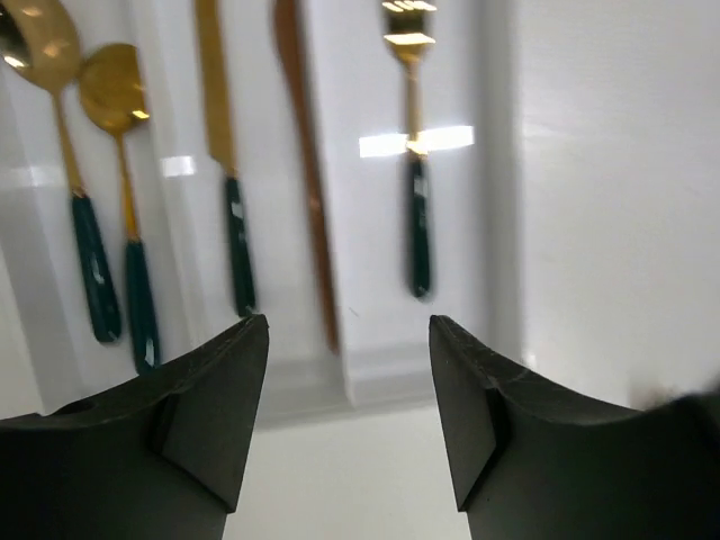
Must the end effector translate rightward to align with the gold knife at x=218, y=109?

no

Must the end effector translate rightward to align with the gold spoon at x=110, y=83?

no

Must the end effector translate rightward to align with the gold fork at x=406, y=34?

yes

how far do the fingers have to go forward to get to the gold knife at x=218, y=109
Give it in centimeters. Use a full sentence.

The forward distance from the fingertips along the gripper's pointing direction to the gold knife at x=218, y=109 is 13.8 cm.

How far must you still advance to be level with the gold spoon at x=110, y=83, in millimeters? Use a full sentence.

The axial distance from the jaws to the gold spoon at x=110, y=83 is 138 mm.

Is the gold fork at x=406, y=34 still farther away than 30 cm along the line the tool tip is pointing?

no

